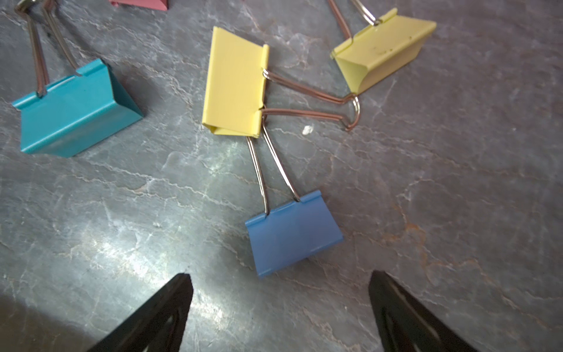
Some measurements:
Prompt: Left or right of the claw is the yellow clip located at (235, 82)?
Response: The yellow clip located at (235, 82)? left.

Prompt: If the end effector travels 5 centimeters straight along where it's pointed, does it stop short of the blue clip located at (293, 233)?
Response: no

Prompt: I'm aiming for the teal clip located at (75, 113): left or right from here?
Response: The teal clip located at (75, 113)? left.

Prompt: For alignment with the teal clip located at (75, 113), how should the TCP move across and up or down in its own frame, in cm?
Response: The in-plane displacement from the gripper axis to the teal clip located at (75, 113) amounts to 11 centimeters left and 7 centimeters up.

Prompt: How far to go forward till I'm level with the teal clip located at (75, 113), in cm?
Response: Looks like 4 centimeters.

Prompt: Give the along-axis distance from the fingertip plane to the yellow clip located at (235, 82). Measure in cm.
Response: Around 6 centimeters forward.

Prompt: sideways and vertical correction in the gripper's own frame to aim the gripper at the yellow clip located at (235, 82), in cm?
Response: The gripper should go 3 centimeters left and 8 centimeters up.

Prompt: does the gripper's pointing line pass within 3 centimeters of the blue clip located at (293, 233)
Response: yes

